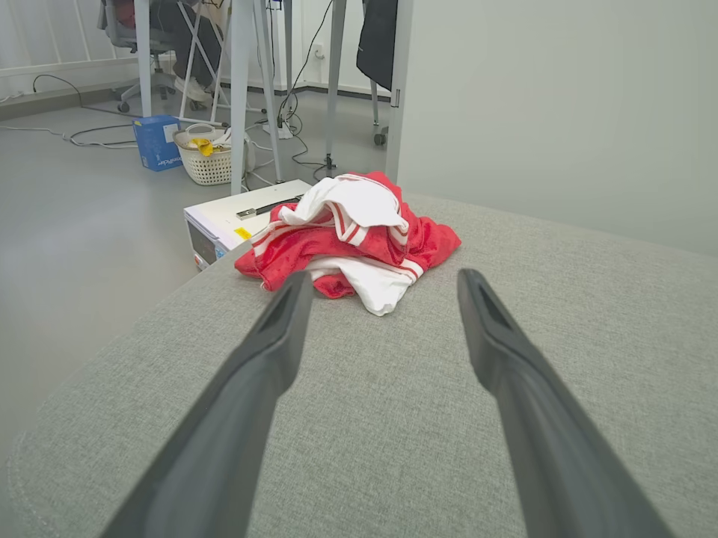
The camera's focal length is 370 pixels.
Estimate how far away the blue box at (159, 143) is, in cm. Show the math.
Physical size ≈ 19.0 cm
Edge pixels: (155, 116), (163, 169)
Size in the image = sqrt((163 - 155)^2 + (169 - 116)^2) = 54 px
Distance from the camera = focal length * physical size / size in the image = 370 * 19.0 / 54 = 130.2 cm
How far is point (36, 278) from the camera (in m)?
0.90
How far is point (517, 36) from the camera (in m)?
0.56
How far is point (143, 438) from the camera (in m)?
0.21
